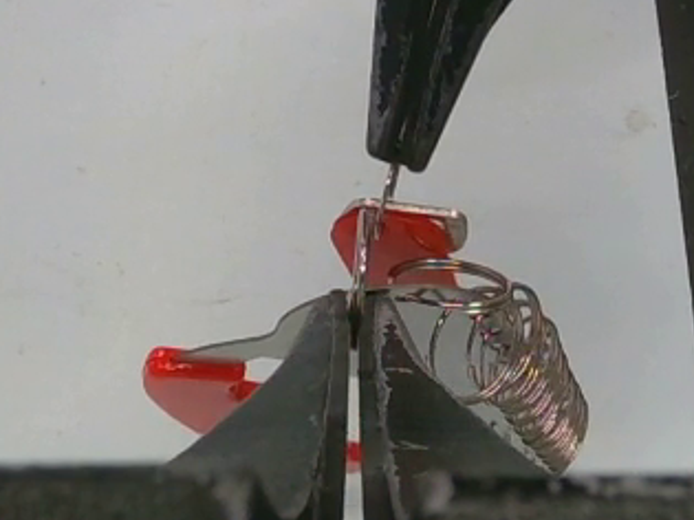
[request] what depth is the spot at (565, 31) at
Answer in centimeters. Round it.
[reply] 45 cm
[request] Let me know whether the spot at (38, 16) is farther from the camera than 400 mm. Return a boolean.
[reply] true
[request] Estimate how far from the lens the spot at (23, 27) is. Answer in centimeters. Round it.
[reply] 56 cm
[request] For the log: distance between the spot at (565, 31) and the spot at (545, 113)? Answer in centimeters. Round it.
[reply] 5 cm
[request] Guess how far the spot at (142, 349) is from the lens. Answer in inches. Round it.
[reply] 17 in
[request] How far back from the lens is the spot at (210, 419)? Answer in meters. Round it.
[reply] 0.21 m
